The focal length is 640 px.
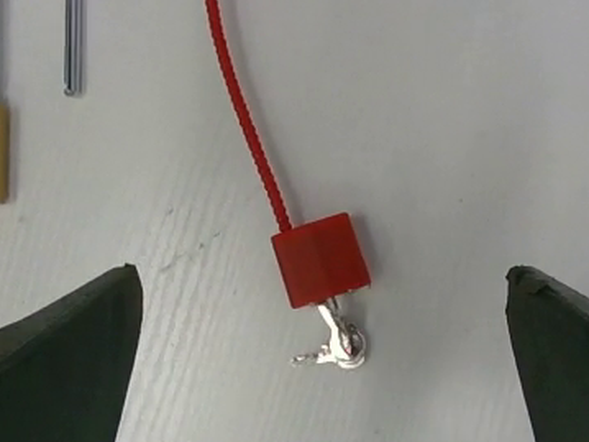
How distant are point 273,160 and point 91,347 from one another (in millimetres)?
170

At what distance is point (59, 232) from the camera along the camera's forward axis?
29.3cm

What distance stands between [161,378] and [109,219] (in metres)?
0.07

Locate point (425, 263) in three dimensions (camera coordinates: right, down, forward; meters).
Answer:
(0.055, 0.018, 0.265)

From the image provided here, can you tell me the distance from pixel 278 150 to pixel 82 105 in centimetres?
9.4

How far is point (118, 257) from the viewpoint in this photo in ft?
0.94

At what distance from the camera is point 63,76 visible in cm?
29.9

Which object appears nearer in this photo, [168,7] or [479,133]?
[479,133]

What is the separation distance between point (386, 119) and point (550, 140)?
2.71 inches

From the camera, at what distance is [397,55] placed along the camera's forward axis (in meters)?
0.27

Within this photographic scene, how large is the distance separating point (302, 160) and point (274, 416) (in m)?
0.11

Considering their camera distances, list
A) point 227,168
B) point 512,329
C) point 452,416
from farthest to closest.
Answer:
point 227,168, point 452,416, point 512,329

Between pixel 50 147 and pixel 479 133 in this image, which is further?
pixel 50 147

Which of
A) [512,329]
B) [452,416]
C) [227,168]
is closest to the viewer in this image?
[512,329]

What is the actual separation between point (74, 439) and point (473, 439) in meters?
0.19

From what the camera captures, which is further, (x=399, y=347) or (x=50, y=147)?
(x=50, y=147)

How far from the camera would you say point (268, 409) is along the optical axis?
271mm

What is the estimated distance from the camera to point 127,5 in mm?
297

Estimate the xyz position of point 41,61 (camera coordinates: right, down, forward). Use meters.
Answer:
(-0.117, -0.074, 0.302)

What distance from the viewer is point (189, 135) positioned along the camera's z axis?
28.7cm

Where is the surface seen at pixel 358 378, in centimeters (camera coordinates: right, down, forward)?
(2.7, 6.5, 26.6)

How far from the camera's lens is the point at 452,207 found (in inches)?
10.42

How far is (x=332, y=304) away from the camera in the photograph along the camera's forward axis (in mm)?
268
